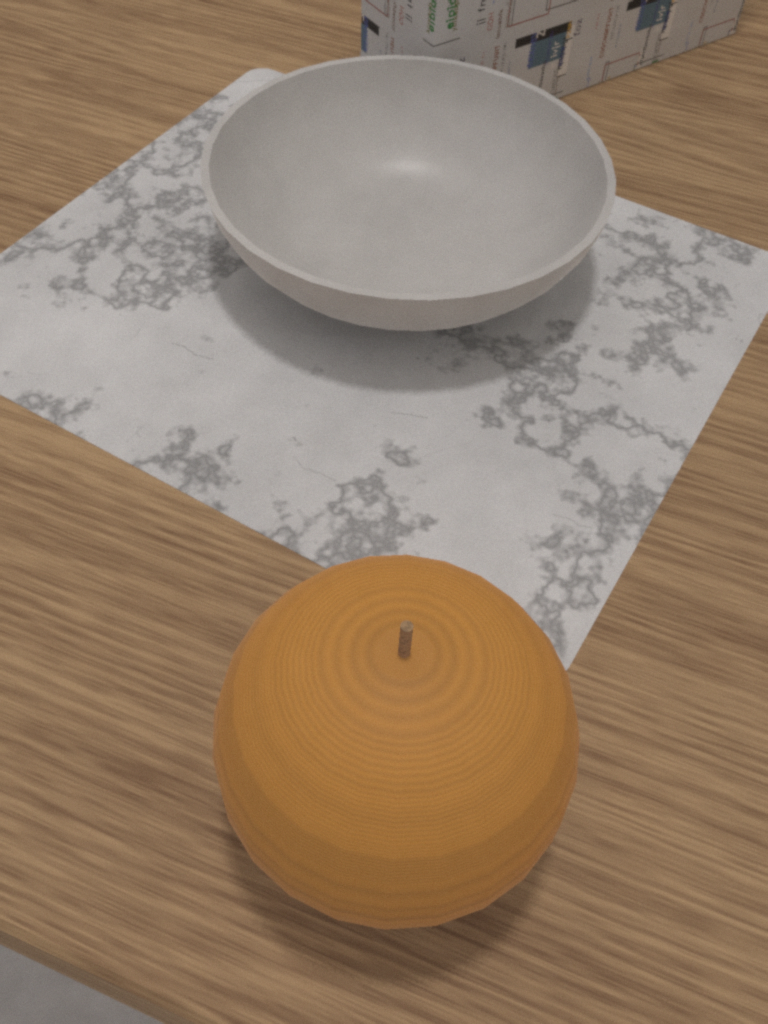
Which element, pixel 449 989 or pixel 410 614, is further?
pixel 449 989

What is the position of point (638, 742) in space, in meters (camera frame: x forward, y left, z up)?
(0.271, -0.069, -0.062)

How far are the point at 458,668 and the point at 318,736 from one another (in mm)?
30

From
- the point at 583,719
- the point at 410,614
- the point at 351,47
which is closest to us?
the point at 410,614

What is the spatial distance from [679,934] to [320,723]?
114mm

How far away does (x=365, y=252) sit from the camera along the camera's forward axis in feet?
1.268

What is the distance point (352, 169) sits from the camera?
1.348 feet

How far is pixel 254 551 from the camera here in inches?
12.00

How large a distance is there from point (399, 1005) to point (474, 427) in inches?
7.12

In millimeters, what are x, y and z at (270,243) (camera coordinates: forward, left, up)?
(376, 43, 101)

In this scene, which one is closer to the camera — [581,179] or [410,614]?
[410,614]

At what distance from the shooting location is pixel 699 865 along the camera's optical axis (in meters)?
0.252

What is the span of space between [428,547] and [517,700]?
0.112 meters

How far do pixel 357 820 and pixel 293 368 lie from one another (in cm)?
19.8

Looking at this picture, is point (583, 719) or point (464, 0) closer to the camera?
point (583, 719)

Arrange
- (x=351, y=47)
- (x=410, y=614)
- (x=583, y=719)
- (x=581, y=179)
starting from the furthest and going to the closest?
(x=351, y=47), (x=581, y=179), (x=583, y=719), (x=410, y=614)

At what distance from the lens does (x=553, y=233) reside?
1.245ft

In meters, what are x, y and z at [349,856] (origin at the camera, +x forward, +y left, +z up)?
(0.192, 0.007, -0.066)

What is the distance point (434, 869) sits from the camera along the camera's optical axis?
0.193m

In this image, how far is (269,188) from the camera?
0.390 m

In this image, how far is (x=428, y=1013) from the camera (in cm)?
22.9

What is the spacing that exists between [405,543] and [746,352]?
0.506 feet

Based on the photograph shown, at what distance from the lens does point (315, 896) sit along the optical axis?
0.203 meters
